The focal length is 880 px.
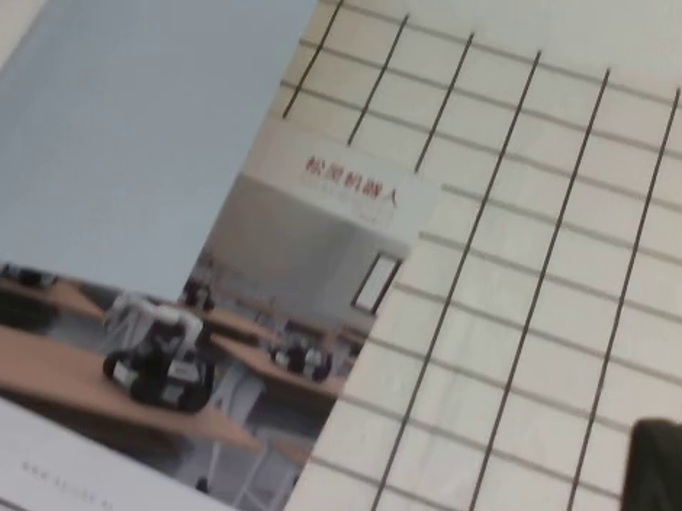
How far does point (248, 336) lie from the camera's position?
510 mm

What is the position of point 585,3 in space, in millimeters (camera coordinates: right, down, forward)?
(157, -162, 566)

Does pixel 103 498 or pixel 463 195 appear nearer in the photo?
pixel 103 498

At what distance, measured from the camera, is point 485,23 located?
613 millimetres

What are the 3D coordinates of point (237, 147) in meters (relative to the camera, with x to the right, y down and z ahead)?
(-0.061, -0.064, 0.516)

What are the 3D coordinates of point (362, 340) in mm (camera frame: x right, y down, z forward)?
(12, 50, 514)

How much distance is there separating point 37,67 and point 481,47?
0.995ft

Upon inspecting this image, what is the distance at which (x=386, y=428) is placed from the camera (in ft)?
1.613

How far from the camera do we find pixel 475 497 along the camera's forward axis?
47.5 centimetres

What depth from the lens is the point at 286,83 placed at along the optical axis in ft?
1.987

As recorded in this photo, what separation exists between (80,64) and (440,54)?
243mm

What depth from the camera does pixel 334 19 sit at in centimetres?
63.1

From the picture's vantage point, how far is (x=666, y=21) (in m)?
0.555

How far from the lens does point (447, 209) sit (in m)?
0.560

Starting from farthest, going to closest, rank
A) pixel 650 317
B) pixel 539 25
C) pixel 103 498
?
pixel 539 25
pixel 650 317
pixel 103 498

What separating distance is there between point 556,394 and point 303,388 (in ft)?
0.473

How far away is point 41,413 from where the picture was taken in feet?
1.585

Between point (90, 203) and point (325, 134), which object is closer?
point (90, 203)

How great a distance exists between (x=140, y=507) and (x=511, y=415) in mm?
208

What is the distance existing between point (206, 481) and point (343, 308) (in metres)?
0.126

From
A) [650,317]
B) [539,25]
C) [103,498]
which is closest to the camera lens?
[103,498]

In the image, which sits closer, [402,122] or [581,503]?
[581,503]
